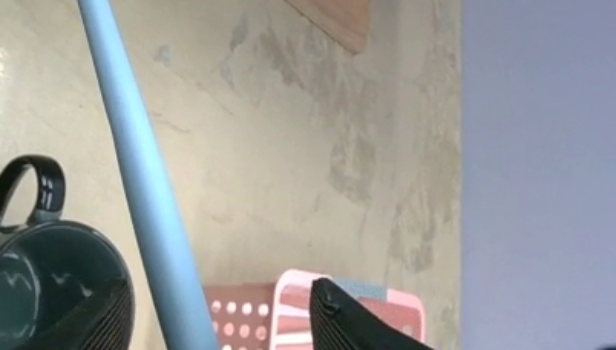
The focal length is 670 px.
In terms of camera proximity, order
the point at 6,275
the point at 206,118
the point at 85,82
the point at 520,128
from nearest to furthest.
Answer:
the point at 6,275
the point at 85,82
the point at 206,118
the point at 520,128

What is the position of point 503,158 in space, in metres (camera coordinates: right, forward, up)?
(0.246, 0.884, 0.023)

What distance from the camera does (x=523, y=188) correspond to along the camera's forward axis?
86.3 cm

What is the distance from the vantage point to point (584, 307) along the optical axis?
79.4 centimetres

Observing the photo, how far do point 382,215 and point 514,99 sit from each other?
28.4 cm

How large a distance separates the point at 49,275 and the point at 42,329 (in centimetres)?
3.3

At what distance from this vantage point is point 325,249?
0.643m

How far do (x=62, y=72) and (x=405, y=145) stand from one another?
46.1 centimetres

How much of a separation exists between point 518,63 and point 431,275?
307 mm

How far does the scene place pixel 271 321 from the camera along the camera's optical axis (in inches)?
17.64

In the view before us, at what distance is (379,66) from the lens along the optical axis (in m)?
0.759

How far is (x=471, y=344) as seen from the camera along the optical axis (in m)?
0.854

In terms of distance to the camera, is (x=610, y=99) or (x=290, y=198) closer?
(x=290, y=198)

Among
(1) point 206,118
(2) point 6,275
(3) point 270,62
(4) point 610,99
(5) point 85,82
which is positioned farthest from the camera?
(4) point 610,99

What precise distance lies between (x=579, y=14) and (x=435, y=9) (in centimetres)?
17.6

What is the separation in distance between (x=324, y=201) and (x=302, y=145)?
60 mm

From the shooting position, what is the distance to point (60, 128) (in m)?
0.416

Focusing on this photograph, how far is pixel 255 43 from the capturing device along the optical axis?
1.915 feet

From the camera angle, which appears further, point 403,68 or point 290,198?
point 403,68

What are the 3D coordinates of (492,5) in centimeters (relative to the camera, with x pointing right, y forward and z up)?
(25.3, 93.8, 23.6)

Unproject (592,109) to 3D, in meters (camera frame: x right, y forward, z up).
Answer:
(0.338, 0.836, 0.080)

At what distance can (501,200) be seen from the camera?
0.874 metres

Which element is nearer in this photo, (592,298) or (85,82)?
(85,82)
